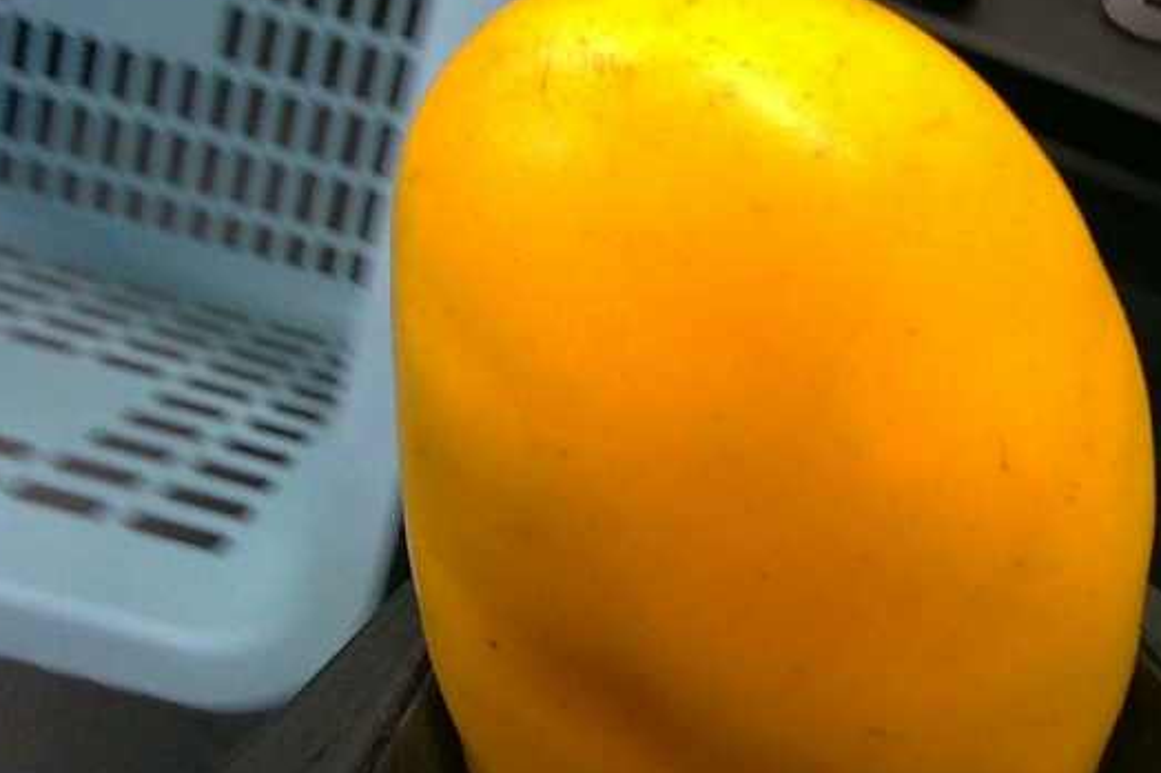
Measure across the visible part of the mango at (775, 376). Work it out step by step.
Actual span ≈ 5.7 cm
Edge pixels: (397, 376), (1142, 376)
Apparent span = 1142 - 397 = 745 px
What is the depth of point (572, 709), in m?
0.06
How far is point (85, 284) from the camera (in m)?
0.36
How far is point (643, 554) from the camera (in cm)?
5.8
